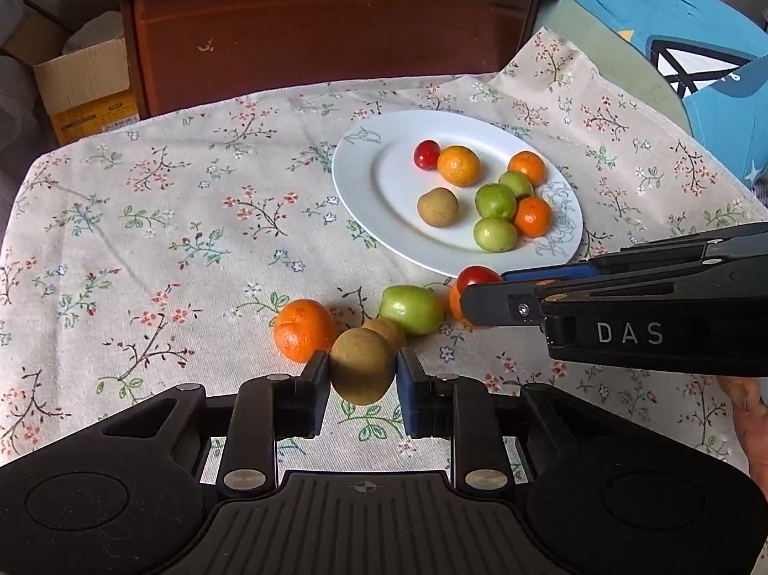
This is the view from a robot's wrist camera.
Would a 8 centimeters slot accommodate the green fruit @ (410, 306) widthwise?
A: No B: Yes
B: Yes
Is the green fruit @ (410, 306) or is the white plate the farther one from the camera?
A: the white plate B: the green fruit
A: the white plate
